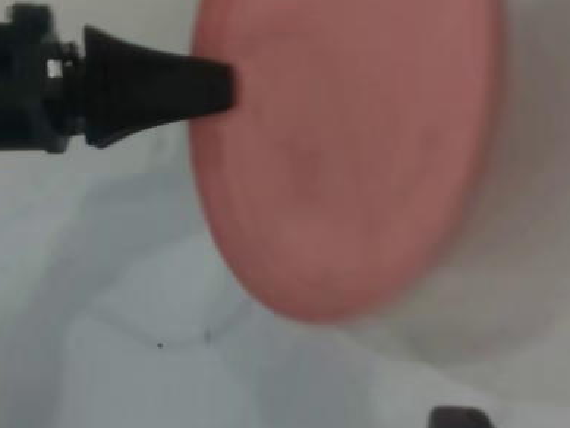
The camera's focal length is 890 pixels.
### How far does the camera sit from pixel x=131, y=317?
55.0 cm

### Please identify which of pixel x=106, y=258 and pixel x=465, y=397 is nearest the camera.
pixel x=465, y=397

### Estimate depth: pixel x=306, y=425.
43.3 cm

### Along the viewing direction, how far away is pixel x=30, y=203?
67.5 cm

